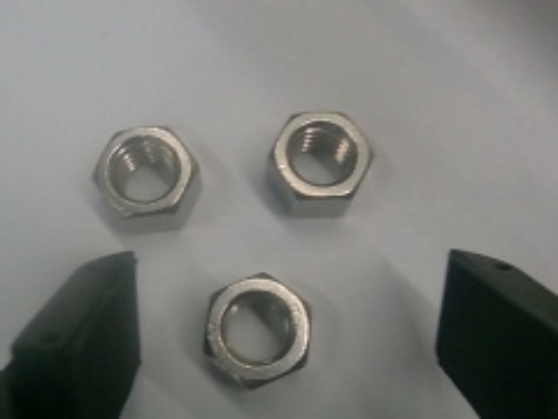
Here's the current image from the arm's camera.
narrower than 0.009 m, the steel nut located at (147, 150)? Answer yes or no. no
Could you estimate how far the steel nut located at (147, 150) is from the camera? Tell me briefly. The z-distance from the camera to the steel nut located at (147, 150) is 0.114 m.
